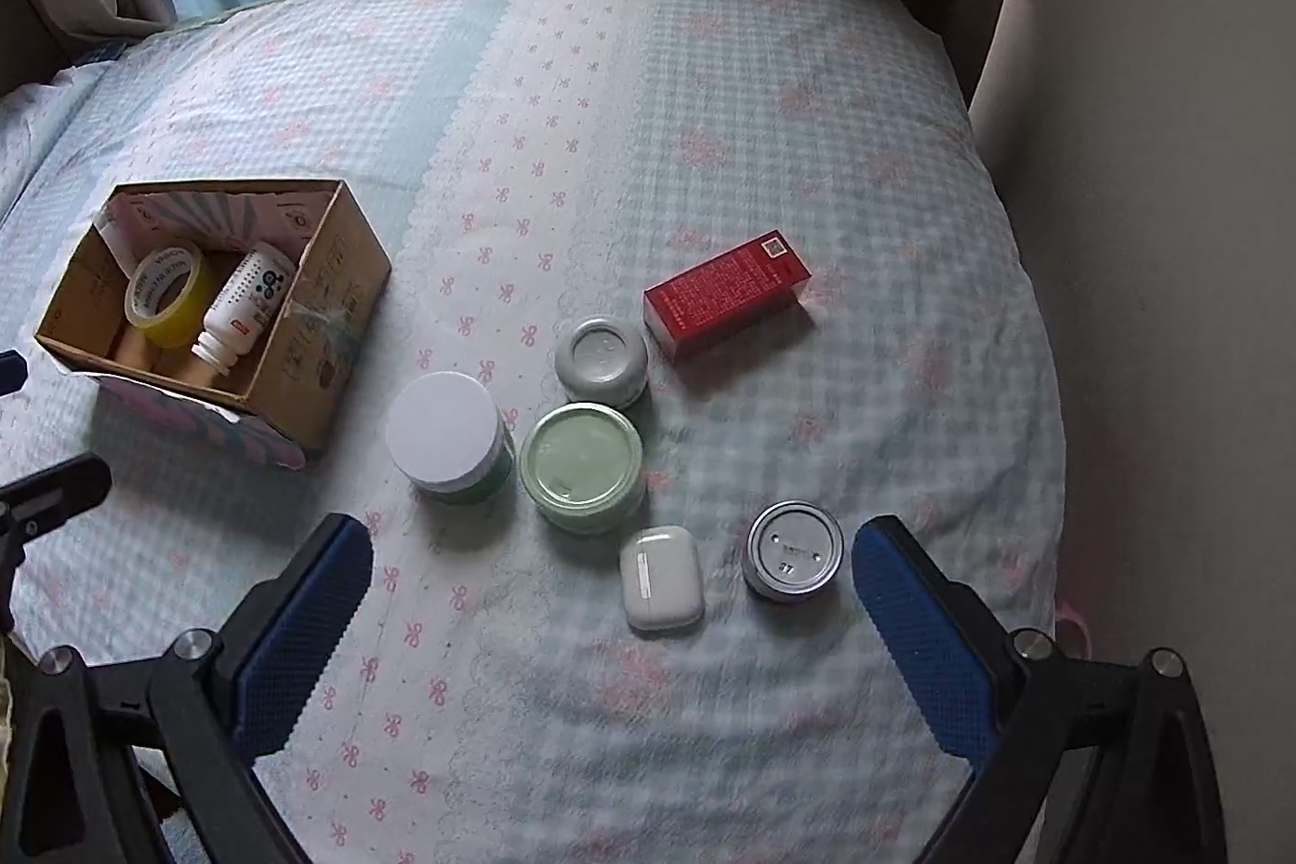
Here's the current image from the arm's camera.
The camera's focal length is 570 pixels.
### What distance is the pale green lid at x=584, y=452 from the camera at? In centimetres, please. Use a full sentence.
The camera is separated from the pale green lid at x=584, y=452 by 31.1 centimetres.

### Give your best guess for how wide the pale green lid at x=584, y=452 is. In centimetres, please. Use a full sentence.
The width of the pale green lid at x=584, y=452 is 6.7 centimetres.

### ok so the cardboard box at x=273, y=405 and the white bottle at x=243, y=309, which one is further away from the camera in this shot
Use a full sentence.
Of the cardboard box at x=273, y=405 and the white bottle at x=243, y=309, the more remote from the camera is the white bottle.

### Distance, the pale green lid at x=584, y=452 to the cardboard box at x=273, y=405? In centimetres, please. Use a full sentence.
The distance separating the pale green lid at x=584, y=452 and the cardboard box at x=273, y=405 is roughly 18.8 centimetres.

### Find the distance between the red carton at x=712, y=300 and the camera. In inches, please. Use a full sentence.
The distance from the camera to the red carton at x=712, y=300 is 13.5 inches.

